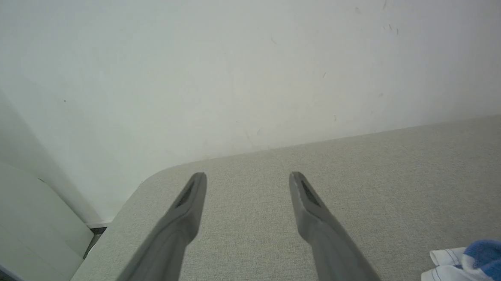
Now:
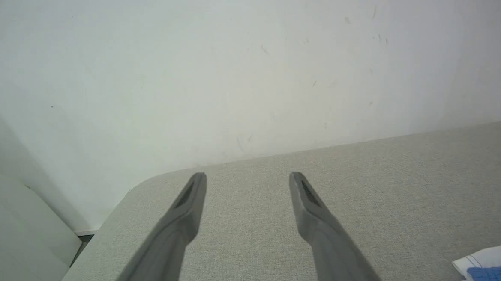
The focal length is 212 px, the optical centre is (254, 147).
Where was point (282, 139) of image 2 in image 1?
[291, 132]
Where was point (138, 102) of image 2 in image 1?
[148, 96]
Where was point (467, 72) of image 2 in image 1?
[478, 62]
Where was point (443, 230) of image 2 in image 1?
[457, 216]
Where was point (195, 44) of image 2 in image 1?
[205, 37]
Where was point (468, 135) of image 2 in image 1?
[480, 125]
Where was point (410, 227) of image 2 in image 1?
[424, 214]
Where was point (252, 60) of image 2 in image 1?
[261, 52]
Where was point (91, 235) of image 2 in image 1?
[104, 227]
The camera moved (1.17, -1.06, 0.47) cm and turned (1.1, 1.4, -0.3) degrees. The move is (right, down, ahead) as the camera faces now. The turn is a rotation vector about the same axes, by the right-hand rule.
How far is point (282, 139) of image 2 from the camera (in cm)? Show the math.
Same point in image 1: (291, 132)
Lens distortion: small
With the camera's turn undone = (291, 132) rotated by (-1.1, -1.4, 0.3) degrees = (286, 136)
Disparity in x = 286 - 282 = 4 px, too small to triangulate
Estimated depth ≈ 65.7 cm
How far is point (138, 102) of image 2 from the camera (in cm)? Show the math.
Same point in image 1: (148, 96)
Lens distortion: small
With the camera's turn undone = (148, 96) rotated by (-1.1, -1.4, 0.3) degrees = (142, 99)
Disparity in x = 142 - 138 = 4 px, too small to triangulate
Estimated depth ≈ 60.6 cm
